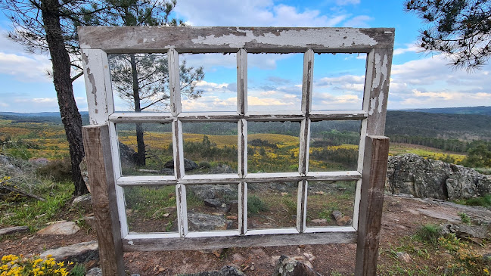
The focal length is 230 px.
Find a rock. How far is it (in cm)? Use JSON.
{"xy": [75, 252], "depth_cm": 155.2}
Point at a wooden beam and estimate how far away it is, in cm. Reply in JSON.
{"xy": [234, 40], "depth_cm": 104.5}
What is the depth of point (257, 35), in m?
1.044
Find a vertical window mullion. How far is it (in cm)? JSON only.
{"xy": [241, 134], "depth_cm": 113.8}
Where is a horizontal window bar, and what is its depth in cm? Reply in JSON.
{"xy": [234, 240], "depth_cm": 119.6}
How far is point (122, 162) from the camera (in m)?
1.175
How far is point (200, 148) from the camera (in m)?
1.231
